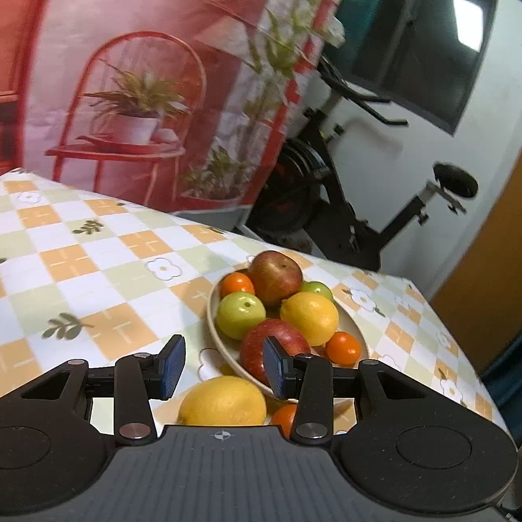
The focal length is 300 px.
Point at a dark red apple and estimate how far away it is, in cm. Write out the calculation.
Location: (274, 274)
Edges: (259, 253), (288, 297)
Apparent size = √((288 − 259)² + (297 − 253)²) = 53 px
Physical size ≈ 5.9 cm
Depth = focal length × physical size ÷ apparent size = 300 × 5.9 ÷ 53 = 33.4 cm
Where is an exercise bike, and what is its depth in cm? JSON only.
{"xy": [290, 203], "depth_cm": 138.2}
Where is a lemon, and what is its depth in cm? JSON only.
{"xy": [310, 312], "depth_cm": 29.8}
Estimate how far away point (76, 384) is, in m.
0.080
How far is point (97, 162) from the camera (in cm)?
74.9
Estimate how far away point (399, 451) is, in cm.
4.7
